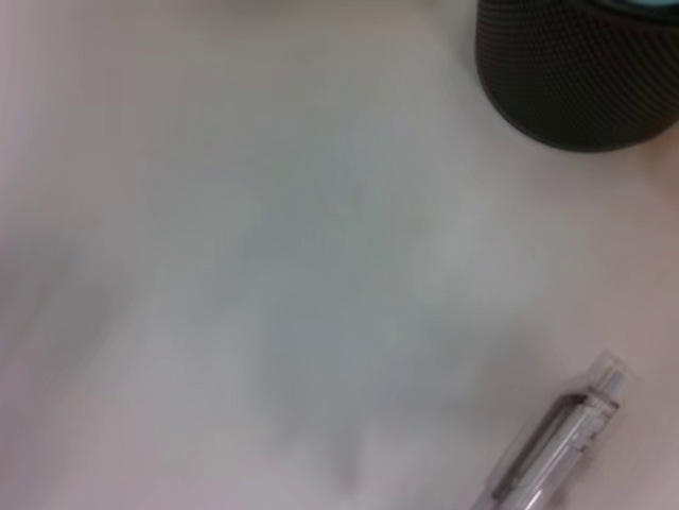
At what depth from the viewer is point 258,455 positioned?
23.1 centimetres

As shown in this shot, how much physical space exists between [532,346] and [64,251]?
0.178 m

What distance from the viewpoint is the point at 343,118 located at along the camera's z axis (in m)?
0.237

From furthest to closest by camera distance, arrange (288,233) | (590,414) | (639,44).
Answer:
(288,233) → (590,414) → (639,44)

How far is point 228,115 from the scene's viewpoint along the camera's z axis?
24.5 cm

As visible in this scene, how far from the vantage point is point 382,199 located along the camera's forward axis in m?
0.232

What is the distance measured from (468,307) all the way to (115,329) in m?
0.132

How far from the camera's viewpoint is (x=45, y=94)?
259mm

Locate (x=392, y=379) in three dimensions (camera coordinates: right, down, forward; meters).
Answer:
(0.016, 0.043, 0.225)

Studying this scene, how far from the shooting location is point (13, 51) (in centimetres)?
26.3

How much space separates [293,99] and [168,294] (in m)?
0.087

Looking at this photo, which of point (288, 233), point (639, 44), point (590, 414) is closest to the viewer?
point (639, 44)

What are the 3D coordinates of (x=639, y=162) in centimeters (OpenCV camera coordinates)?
(9.8, -3.2, 21.8)

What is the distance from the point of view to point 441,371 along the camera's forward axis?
223 millimetres

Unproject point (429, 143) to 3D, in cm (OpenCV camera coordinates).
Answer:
(3.0, -4.0, 23.1)

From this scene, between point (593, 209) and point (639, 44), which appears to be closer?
point (639, 44)

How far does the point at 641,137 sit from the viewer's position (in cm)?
20.9

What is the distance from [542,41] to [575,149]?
0.224 ft

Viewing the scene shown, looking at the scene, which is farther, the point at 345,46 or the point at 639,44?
the point at 345,46

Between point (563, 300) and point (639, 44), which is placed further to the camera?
point (563, 300)

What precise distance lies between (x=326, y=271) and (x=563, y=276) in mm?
82

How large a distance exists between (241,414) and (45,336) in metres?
0.084

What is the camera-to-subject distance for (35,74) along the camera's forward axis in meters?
0.261
